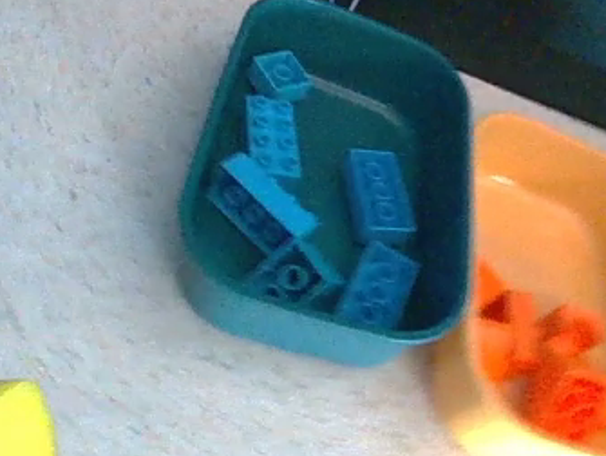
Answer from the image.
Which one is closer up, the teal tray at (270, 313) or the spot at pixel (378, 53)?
teal tray at (270, 313)
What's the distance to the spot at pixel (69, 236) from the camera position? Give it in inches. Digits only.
16
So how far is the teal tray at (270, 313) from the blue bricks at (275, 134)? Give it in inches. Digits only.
6
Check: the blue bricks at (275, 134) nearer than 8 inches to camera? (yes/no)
no
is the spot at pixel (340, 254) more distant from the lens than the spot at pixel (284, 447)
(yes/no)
yes
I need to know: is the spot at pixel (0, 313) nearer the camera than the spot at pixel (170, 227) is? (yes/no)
yes
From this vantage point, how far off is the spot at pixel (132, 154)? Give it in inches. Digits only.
17
